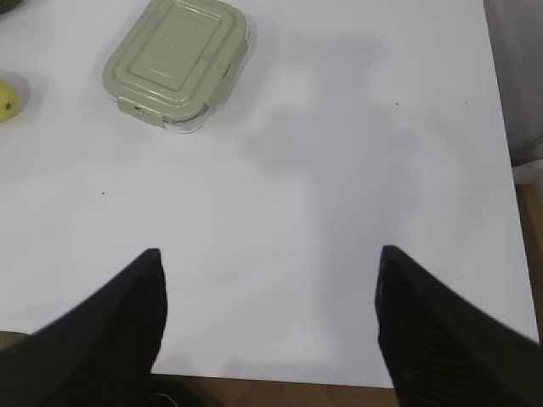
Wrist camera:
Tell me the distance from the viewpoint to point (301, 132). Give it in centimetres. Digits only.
43.1
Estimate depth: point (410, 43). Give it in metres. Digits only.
0.475
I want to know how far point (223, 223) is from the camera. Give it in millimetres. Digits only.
396
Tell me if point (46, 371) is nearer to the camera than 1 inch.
no
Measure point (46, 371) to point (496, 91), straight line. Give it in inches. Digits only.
20.0
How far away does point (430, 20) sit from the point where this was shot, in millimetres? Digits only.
487
